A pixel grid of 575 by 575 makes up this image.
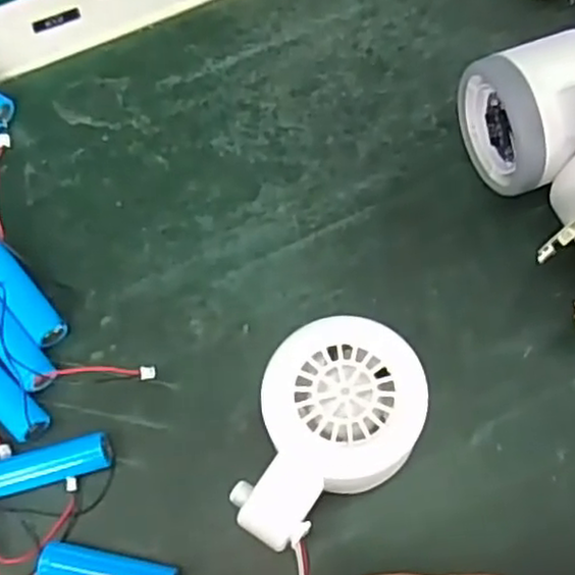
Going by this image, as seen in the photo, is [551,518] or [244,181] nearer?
[551,518]

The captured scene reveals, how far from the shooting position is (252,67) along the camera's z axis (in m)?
0.364

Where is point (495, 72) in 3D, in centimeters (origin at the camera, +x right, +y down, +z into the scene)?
(8.5, -8.7, 29.1)

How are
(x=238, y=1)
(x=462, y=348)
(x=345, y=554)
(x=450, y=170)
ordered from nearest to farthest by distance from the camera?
(x=345, y=554) → (x=462, y=348) → (x=450, y=170) → (x=238, y=1)

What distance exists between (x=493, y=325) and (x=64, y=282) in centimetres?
18.9

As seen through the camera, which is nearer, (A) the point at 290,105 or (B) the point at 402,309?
(B) the point at 402,309

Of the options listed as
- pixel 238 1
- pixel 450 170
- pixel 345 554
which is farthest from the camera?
pixel 238 1

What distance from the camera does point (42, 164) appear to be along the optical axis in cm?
34.9

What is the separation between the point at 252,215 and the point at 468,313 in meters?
0.108

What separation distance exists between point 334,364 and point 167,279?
0.344 feet

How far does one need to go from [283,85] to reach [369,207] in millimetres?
78

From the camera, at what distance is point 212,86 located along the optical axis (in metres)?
0.361

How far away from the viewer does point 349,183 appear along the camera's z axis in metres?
0.338

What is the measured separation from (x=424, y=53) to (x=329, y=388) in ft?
0.646

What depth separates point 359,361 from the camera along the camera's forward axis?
0.834ft

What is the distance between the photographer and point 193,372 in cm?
31.0

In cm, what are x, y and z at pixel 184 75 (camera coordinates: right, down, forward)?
(-4.9, -10.2, 36.3)

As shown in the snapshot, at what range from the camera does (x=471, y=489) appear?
0.286 metres

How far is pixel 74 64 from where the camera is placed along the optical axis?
0.367 metres

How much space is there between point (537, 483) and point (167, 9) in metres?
0.288

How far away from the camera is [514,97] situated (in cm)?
28.5

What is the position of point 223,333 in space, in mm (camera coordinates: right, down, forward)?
(-27, 20, 315)

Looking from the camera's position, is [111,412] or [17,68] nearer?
[111,412]
